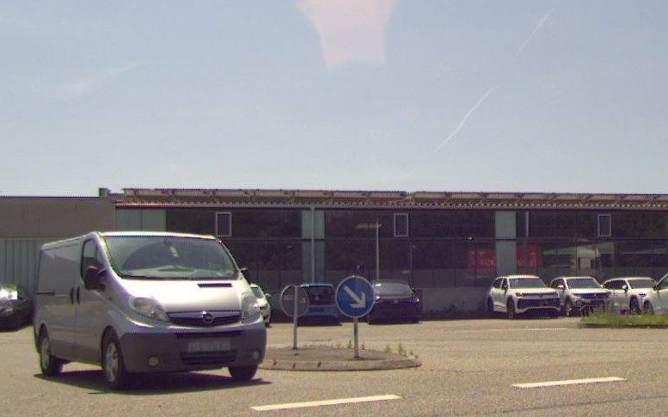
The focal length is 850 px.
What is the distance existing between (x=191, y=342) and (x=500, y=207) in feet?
91.0

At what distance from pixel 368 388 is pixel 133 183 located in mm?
27679

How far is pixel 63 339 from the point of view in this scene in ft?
39.7

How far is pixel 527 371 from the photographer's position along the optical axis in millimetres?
10414

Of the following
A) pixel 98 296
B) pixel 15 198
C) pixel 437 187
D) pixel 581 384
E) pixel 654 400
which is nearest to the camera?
pixel 654 400

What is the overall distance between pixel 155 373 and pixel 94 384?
135 cm

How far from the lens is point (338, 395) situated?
879 centimetres

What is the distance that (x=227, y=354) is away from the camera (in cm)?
1053

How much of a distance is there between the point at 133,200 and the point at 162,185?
150 cm

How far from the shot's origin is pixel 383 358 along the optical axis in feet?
39.1

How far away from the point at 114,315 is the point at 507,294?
22.6m

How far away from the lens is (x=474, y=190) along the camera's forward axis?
37.5 meters

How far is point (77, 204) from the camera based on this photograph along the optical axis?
114 feet

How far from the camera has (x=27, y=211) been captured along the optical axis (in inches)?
1358

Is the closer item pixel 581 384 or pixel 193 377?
pixel 581 384

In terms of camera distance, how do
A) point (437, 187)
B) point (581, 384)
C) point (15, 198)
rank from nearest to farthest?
1. point (581, 384)
2. point (15, 198)
3. point (437, 187)

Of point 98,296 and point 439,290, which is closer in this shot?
point 98,296

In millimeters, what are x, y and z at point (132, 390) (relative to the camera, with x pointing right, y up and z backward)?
(-2226, -1976, -9793)

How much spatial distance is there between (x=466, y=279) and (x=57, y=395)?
2778cm

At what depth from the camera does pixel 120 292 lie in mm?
10358

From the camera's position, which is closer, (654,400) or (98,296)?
(654,400)

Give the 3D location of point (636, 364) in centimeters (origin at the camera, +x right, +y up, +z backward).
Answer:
(406, -202, -1090)

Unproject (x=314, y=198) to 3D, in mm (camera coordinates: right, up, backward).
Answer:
(-737, 406, -35681)
